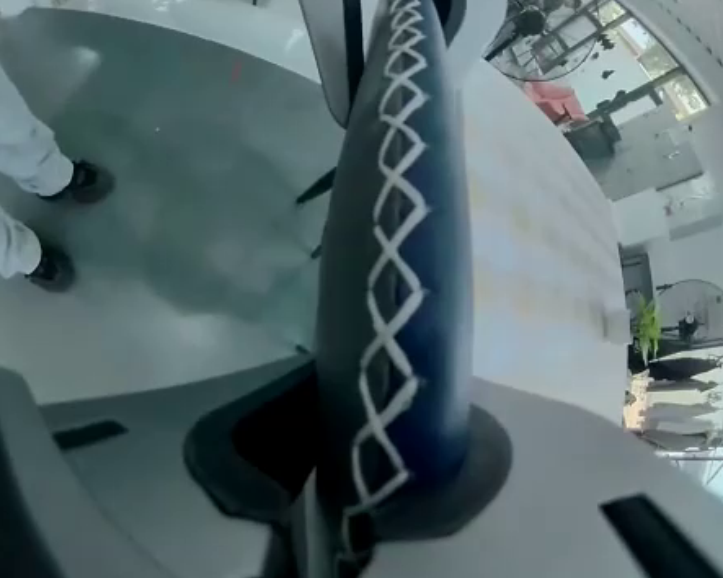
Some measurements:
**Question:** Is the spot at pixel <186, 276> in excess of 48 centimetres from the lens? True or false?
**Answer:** True.

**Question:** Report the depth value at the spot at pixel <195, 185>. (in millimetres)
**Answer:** Close to 720 millimetres.

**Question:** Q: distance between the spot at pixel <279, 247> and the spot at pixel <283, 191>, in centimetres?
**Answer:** Approximately 22.8 centimetres.

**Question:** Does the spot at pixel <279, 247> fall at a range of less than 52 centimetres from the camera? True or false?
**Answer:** False.

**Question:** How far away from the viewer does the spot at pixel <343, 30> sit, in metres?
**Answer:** 0.076 metres.

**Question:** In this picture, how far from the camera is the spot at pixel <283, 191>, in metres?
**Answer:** Looks like 0.895 metres.

